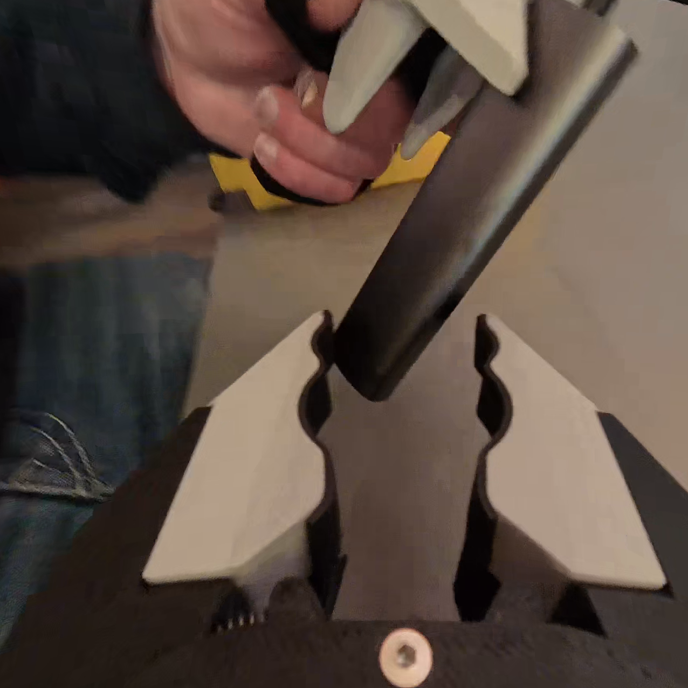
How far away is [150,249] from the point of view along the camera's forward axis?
1904 millimetres

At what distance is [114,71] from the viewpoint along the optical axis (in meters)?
0.226

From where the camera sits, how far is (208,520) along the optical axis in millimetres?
72

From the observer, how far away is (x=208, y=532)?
7.0 centimetres

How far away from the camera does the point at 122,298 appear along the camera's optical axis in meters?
0.352

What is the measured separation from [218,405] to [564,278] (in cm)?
25.0

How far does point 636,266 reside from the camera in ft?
0.859

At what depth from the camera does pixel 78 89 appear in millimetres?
237

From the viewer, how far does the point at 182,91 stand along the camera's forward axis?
21.2 cm

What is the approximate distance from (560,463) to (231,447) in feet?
0.202

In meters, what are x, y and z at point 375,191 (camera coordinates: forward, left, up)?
(0.403, -0.032, 0.138)

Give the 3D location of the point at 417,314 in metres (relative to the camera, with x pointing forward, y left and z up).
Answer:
(0.122, -0.022, 0.008)

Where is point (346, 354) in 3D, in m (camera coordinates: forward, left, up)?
(0.142, -0.002, -0.004)

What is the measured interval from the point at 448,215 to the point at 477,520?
76 millimetres

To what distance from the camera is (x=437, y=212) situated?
0.115 m
